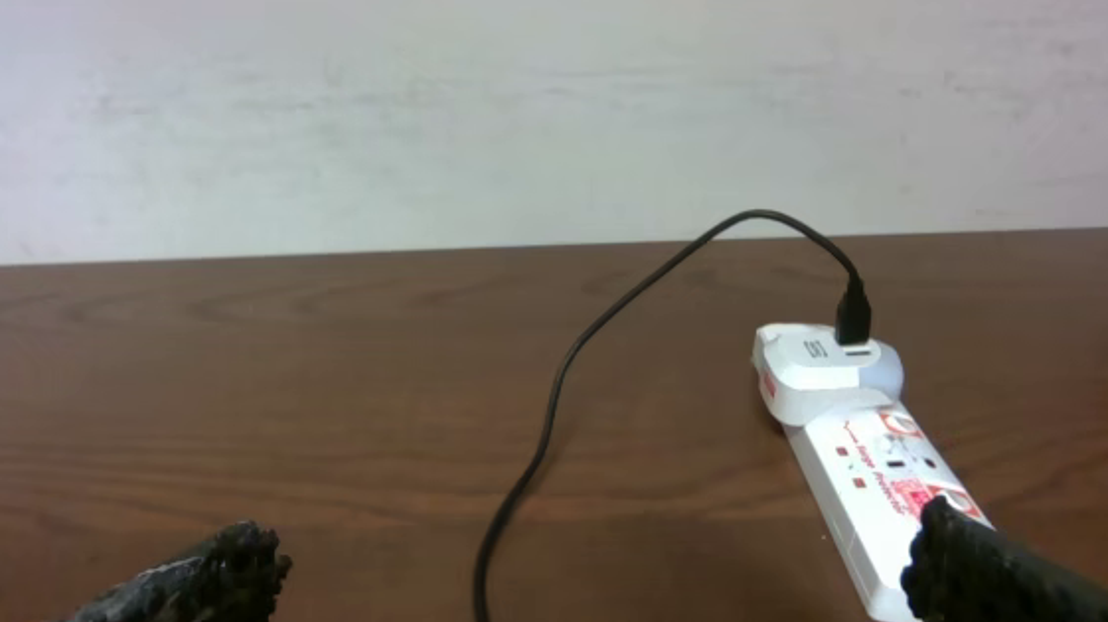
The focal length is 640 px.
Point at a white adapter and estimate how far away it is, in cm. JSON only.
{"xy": [871, 465], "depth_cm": 30.8}
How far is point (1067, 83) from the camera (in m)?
0.54
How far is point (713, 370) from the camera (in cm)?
42.7
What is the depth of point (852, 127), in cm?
56.3
